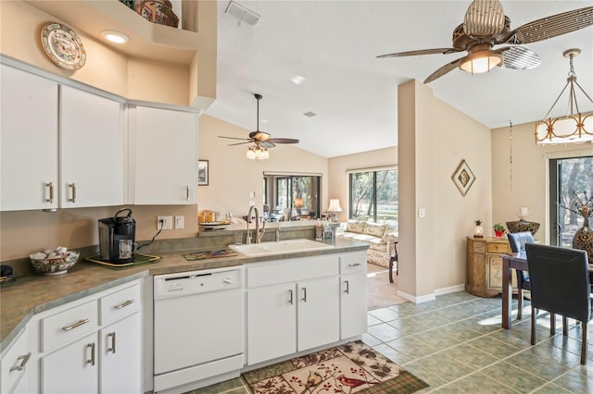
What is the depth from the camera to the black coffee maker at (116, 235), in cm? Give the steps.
Opposite edges: (119, 209), (119, 263)
Actual size across the line of sight ≈ 38.5 cm
Apparent size = 263 - 209 = 54 px
Focal length ≈ 290 px
Depth = focal length * actual size / apparent size = 290 * 38.5 / 54 = 206.8 cm
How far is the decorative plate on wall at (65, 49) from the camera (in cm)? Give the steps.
Opposite edges: (42, 26), (83, 66)
Actual size across the line of sight ≈ 37.9 cm
Apparent size = sqrt((83 - 42)^2 + (66 - 26)^2) = 57 px
Depth = focal length * actual size / apparent size = 290 * 37.9 / 57 = 192.8 cm
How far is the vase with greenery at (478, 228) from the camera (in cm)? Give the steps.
Opposite edges: (479, 219), (478, 237)
Actual size across the line of sight ≈ 26.5 cm
Apparent size = sqrt((479 - 478)^2 + (237 - 219)^2) = 18 px
Depth = focal length * actual size / apparent size = 290 * 26.5 / 18 = 426.9 cm
